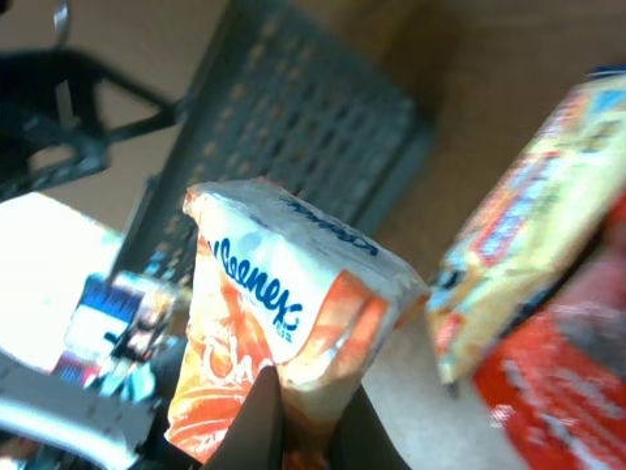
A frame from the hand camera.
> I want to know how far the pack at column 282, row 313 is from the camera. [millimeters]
I'd say 80 millimeters.
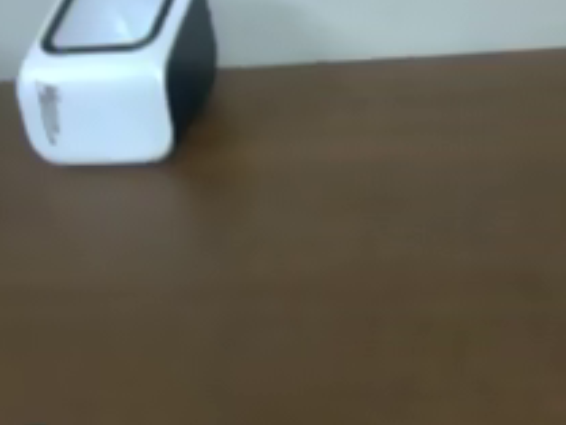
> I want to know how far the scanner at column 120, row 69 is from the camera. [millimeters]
I'd say 527 millimeters.
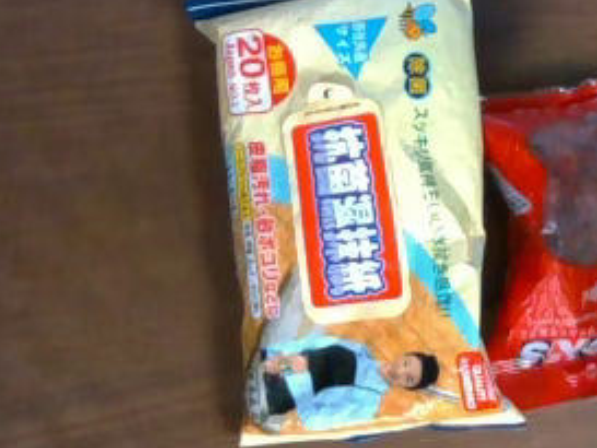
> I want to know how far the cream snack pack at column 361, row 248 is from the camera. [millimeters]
I'd say 322 millimeters.
